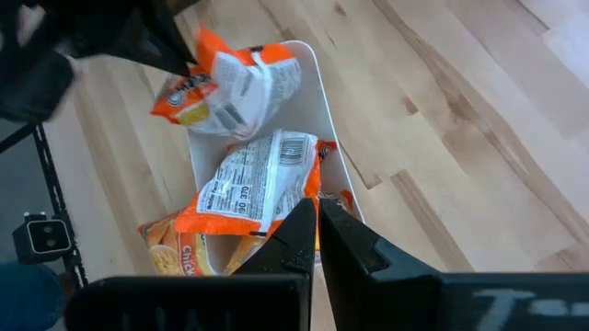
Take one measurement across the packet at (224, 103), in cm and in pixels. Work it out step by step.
Actual size: about 7.4 cm
Opposite edges: (218, 134), (235, 50)
Size in pixels = sqrt((235 - 218)^2 + (134 - 50)^2) = 86 px
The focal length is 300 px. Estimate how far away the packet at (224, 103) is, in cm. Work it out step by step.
Distance = focal length * actual size / size in pixels = 300 * 7.4 / 86 = 25.8 cm
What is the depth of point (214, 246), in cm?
24.7
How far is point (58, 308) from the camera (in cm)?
38.6
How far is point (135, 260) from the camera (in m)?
0.366
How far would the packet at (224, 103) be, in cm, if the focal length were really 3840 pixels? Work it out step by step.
Distance = focal length * actual size / size in pixels = 3840 * 7.4 / 86 = 330.4 cm
